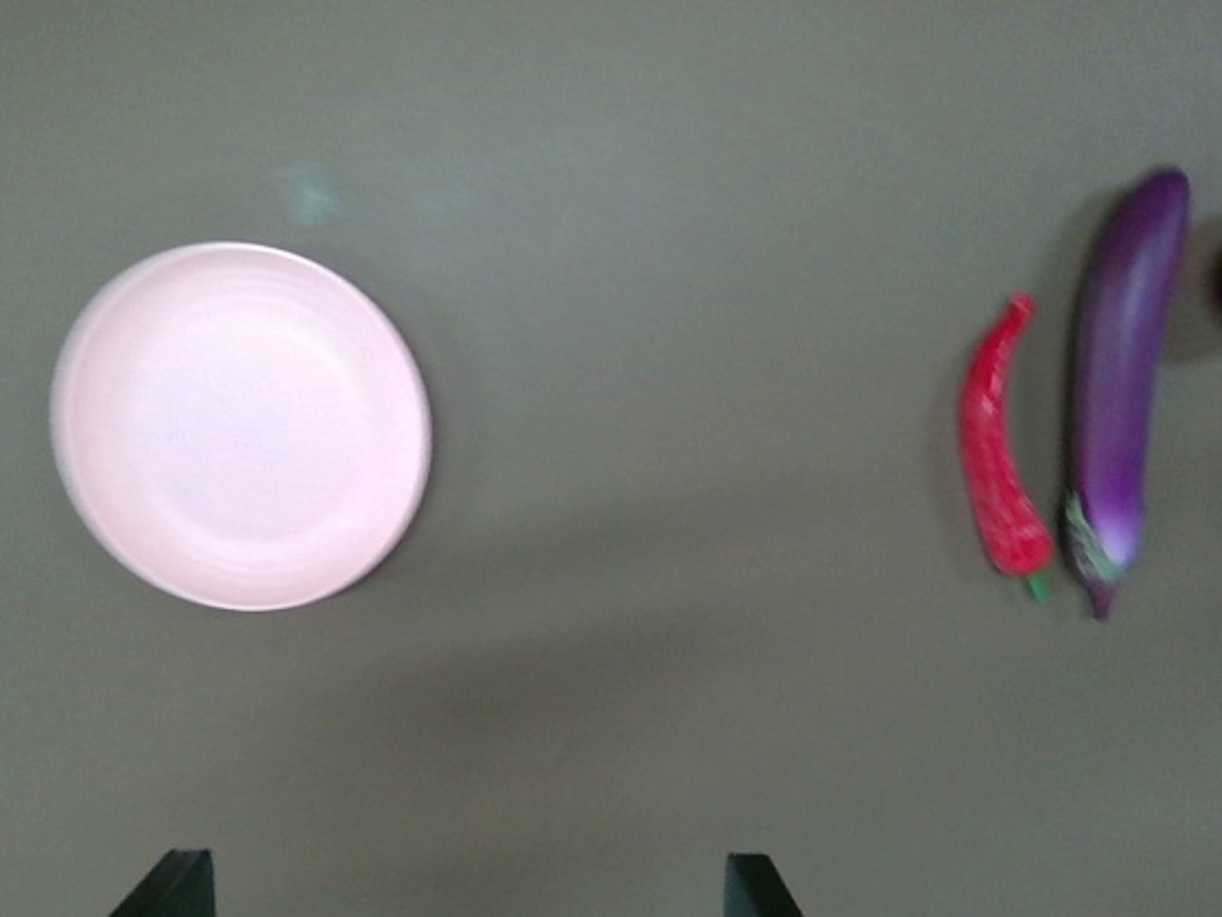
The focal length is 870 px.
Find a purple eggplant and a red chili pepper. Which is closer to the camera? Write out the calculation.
Purple eggplant: at (1127, 295), depth ≈ 45.4 cm
Red chili pepper: at (1017, 541), depth ≈ 50.0 cm
Comparison: 45.4 < 50.0
Answer: purple eggplant
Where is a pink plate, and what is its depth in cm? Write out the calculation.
Pixel: (244, 418)
Edge pixels: (52, 427), (429, 427)
Apparent size = 429 - 52 = 377 px
Real size ≈ 20.0 cm
Depth = focal length × real size / apparent size = 870 × 20.0 / 377 = 46.2 cm
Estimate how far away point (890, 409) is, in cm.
49.8
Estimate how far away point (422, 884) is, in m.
0.553
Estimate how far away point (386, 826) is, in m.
0.543
